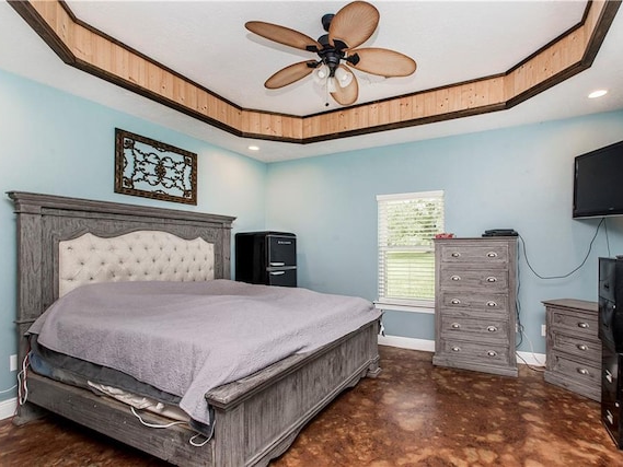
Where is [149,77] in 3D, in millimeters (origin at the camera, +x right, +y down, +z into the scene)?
(-1357, -1313, 2831)

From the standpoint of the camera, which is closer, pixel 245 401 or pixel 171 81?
pixel 245 401

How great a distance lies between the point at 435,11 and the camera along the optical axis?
2.18m

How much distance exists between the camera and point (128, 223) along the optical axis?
3102 mm

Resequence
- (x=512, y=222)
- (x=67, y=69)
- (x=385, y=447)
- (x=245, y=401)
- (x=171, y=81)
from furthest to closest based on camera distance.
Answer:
(x=512, y=222) → (x=171, y=81) → (x=67, y=69) → (x=385, y=447) → (x=245, y=401)

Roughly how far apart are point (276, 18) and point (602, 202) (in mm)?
3024

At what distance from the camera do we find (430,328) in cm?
393

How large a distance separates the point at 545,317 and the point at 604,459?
64.6 inches

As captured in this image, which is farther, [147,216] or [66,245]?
[147,216]

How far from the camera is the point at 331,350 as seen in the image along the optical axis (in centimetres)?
242

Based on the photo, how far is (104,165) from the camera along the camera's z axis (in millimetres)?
3036

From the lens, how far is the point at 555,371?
9.67 ft

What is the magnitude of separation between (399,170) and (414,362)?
7.43ft

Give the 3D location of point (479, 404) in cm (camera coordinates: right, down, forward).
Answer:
(131, 134, 259)

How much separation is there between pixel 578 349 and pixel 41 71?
4.74m

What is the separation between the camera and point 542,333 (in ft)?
11.2

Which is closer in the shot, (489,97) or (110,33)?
(110,33)

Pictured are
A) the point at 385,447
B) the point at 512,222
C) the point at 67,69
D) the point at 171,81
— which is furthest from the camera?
the point at 512,222

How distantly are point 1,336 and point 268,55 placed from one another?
2.88m

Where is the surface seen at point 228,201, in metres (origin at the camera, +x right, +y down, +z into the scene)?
(-1.09, -0.42, 4.41)

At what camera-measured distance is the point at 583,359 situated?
9.00 feet

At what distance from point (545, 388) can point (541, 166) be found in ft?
7.08

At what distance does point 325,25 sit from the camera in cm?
226
